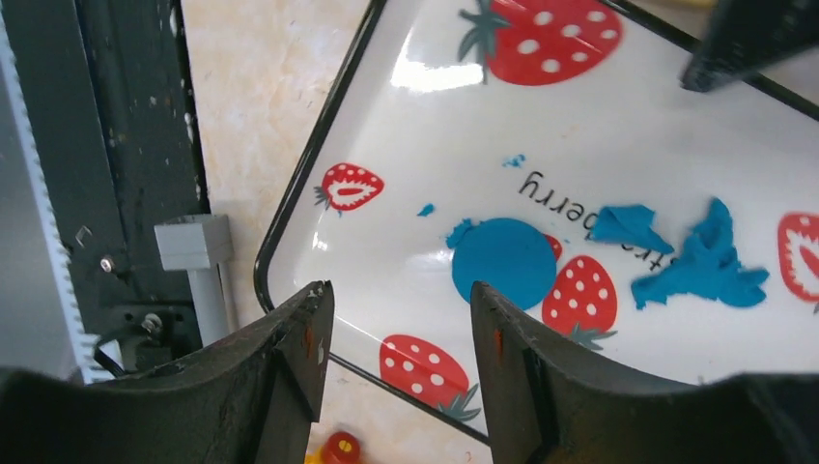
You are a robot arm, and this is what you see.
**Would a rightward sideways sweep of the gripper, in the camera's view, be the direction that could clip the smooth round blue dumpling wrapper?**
Yes

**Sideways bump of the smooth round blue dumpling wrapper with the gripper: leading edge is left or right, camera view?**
Right

